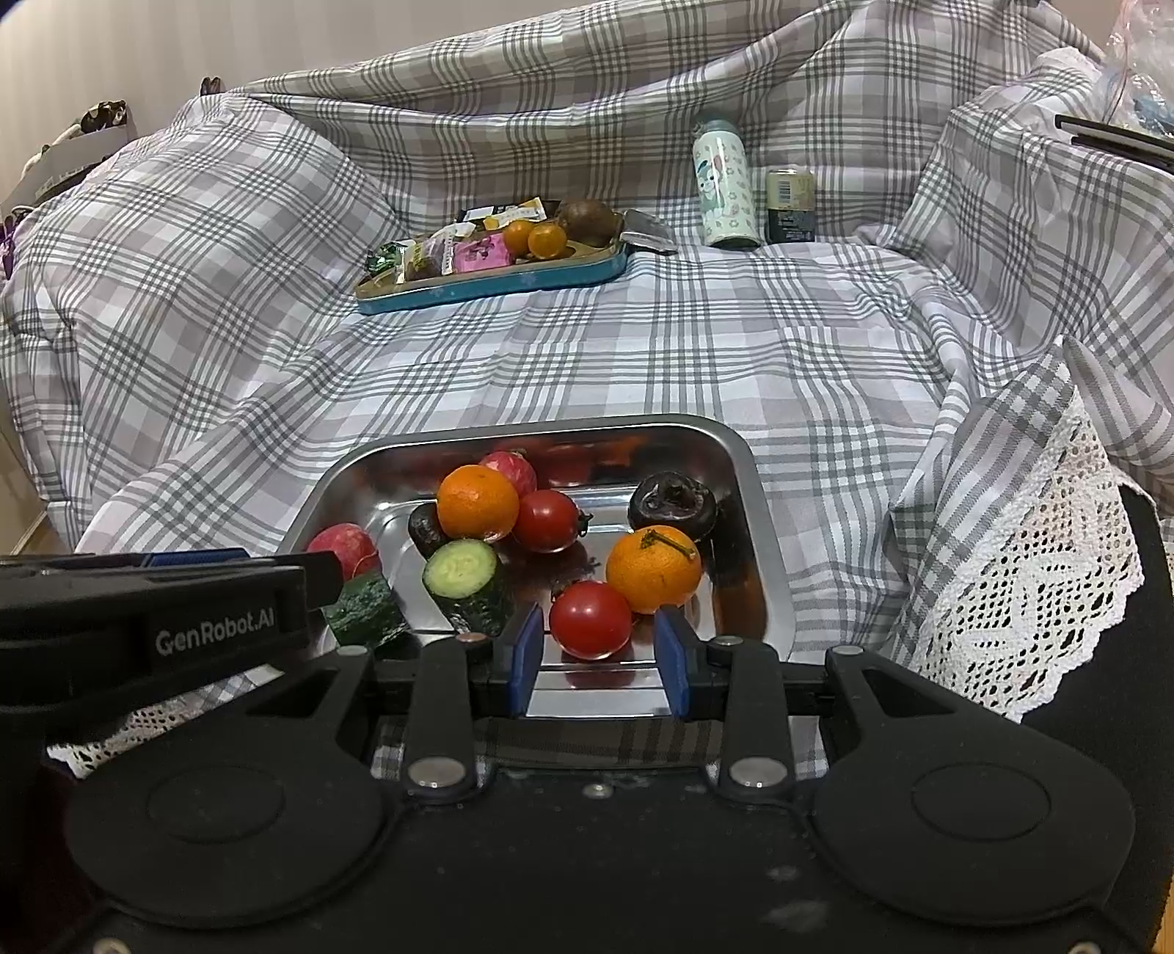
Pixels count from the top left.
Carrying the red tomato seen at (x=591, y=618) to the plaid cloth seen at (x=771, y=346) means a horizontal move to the right in the frame.
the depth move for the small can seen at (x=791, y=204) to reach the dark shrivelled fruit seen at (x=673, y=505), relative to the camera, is closer
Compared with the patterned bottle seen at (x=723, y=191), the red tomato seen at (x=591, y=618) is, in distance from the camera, closer.
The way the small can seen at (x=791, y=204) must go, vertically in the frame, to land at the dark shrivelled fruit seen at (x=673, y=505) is down.
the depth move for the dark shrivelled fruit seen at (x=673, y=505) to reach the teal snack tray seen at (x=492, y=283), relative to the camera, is farther
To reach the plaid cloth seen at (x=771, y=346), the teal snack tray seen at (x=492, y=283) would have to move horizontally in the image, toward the right.
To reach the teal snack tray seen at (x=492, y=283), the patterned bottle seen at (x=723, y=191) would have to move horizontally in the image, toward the left.
